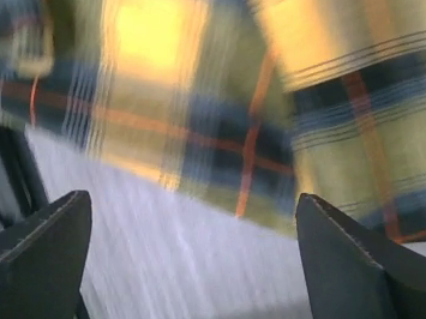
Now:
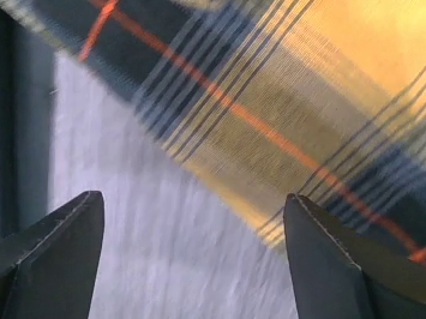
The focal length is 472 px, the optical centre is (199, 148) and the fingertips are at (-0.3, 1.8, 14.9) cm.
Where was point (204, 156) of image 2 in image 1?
[108, 147]
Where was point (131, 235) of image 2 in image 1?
[115, 226]
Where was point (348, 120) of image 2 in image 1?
[167, 94]
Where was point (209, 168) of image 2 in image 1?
[114, 152]
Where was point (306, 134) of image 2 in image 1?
[151, 111]
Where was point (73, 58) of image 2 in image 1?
[29, 126]
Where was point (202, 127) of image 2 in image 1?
[100, 131]
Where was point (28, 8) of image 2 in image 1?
[1, 113]
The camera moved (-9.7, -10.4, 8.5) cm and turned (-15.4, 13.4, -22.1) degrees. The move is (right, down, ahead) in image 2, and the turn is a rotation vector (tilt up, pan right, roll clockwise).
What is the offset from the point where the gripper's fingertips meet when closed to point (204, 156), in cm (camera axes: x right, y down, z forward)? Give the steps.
In image 1: (108, 147)
Lens distortion: small
With the camera's turn undone = (108, 147) rotated by (15.4, -13.4, 22.1) degrees = (15, -48)
Disparity in y = -48 - 156 = -204 px
Pixels from centre = -48 - 148 = -196 px
Depth = (focal length · move down - pixels from centre · move ahead) / disparity = (472 · (-10.4) - (-196) · 8.5) / (-204) = (-4908.8 - (-1666)) / (-204) = -3242.8 / (-204) = 15.9 cm
Right of the camera = (x - centre x) · depth / focal length = (204 - 199) · 15.9 / 472 = 0.2 cm
Down from the camera = (y - centre y) · depth / focal length = (156 - 148) · 15.9 / 472 = 0.3 cm
From the fingertips = (right, down, depth) - fingertips = (0.2, 0.3, 15.9) - (-0.3, 1.8, 14.9) = (0.5, -1.5, 1.0) cm
Between the fingers? no
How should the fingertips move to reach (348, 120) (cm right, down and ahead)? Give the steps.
In image 1: (167, 94)
Lens distortion: small
With the camera's turn undone = (167, 94) rotated by (15.4, -13.4, 22.1) degrees = (100, -76)
Disparity in x = 100 - 348 = -248 px
Pixels from centre = 100 - 199 = -99 px
Depth = (focal length · move right - pixels from centre · move ahead) / disparity = (472 · (-9.7) - (-99) · 8.5) / (-248) = (-4578.4 - (-841.5)) / (-248) = -3736.9 / (-248) = 15.1 cm
Right of the camera = (x - centre x) · depth / focal length = (348 - 199) · 15.1 / 472 = 4.8 cm
Down from the camera = (y - centre y) · depth / focal length = (120 - 148) · 15.1 / 472 = -0.9 cm
From the fingertips = (right, down, depth) - fingertips = (4.8, -0.9, 15.1) - (-0.3, 1.8, 14.9) = (5.1, -2.7, 0.2) cm
Between the fingers? no
